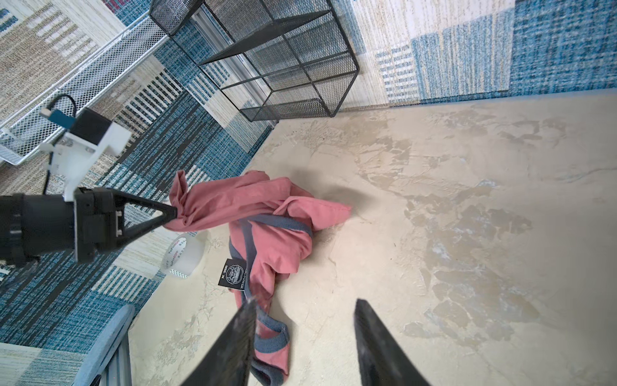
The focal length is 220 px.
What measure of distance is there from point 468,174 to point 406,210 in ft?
0.299

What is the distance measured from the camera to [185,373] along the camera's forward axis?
371 millimetres

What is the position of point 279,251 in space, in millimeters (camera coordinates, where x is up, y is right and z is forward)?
(-84, -37, 318)

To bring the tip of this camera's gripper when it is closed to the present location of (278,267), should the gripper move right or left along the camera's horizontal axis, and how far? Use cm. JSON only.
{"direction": "left", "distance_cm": 3.8}

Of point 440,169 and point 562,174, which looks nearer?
point 562,174

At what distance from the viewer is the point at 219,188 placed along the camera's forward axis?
0.339 meters

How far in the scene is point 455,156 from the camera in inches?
12.46

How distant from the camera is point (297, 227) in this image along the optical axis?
33.2 cm

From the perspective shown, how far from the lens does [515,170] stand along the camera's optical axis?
263 mm

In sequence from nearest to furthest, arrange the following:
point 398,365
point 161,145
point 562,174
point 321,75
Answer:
point 398,365 < point 562,174 < point 321,75 < point 161,145

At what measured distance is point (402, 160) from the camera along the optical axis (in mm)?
365

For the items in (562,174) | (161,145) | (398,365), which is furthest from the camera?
(161,145)

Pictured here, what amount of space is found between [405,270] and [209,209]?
28.2 cm

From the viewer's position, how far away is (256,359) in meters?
0.290

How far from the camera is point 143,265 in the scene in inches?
24.48

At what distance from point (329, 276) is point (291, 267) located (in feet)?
0.191

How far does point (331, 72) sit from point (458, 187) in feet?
1.157

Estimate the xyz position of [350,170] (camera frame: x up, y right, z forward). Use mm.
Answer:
(37, 87, 422)

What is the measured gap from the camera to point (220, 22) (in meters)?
0.548

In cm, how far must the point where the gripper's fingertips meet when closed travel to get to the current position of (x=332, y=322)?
22.4

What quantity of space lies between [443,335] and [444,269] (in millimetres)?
63

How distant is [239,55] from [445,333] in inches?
28.62

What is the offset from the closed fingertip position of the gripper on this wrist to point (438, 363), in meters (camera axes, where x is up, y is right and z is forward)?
(-0.106, 0.130, 0.115)

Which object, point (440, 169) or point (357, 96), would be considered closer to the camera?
point (440, 169)

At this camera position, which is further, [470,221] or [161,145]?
[161,145]

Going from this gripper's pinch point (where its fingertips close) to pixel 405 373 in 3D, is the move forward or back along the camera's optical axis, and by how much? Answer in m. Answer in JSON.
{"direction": "back", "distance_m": 0.035}

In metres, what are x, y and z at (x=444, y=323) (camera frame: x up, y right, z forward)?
(-0.128, 0.144, 0.223)
